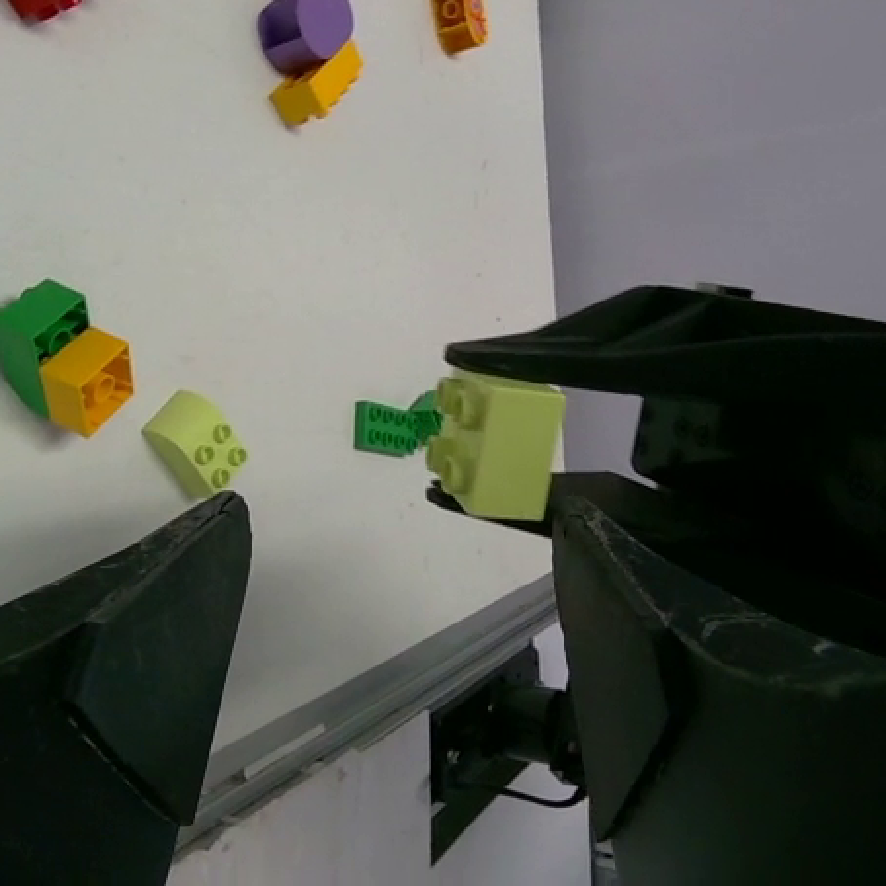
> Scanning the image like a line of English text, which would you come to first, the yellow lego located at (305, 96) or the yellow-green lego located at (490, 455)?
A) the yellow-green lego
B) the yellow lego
B)
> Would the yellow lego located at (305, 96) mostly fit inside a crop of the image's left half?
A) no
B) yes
B)
